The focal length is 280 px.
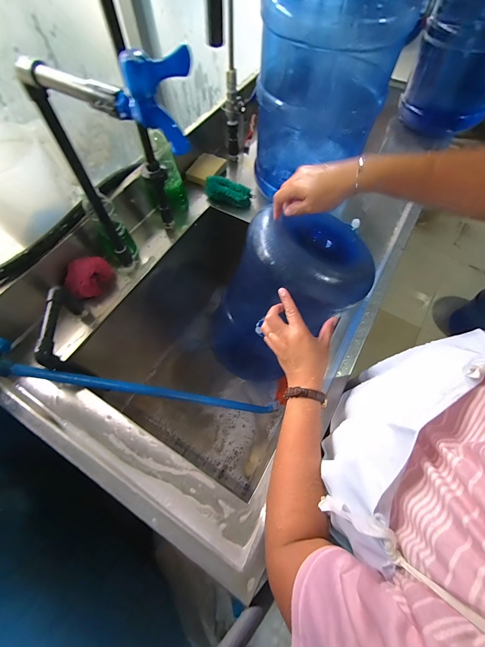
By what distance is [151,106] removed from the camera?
27.8cm

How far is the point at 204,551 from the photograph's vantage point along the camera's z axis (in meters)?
0.40

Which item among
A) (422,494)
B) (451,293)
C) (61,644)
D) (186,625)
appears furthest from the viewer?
(451,293)

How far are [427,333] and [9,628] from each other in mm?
1710

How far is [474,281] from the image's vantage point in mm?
1678

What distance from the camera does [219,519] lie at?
1.354 feet

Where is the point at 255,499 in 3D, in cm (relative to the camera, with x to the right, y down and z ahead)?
(2.0, 27.5, 43.4)

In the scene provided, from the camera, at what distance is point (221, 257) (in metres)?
0.81

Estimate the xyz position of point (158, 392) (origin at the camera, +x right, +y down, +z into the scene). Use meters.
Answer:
(-0.177, 0.146, 0.586)

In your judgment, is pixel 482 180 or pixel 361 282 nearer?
pixel 482 180

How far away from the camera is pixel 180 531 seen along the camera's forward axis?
0.41 m

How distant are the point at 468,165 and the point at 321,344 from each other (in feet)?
0.92

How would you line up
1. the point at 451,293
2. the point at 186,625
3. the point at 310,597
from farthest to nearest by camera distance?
1. the point at 451,293
2. the point at 186,625
3. the point at 310,597

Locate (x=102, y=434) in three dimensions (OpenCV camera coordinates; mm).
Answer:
(-240, 191, 476)

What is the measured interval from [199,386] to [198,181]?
57.5 centimetres

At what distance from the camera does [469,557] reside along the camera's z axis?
153 mm

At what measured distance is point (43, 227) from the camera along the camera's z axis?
0.54 meters

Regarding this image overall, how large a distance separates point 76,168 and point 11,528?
0.65 metres

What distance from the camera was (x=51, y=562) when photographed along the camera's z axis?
50.8 cm

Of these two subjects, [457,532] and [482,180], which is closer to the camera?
[457,532]

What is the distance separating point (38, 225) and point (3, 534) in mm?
570

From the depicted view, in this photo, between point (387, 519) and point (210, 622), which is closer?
point (387, 519)

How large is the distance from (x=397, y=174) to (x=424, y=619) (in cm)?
40.8
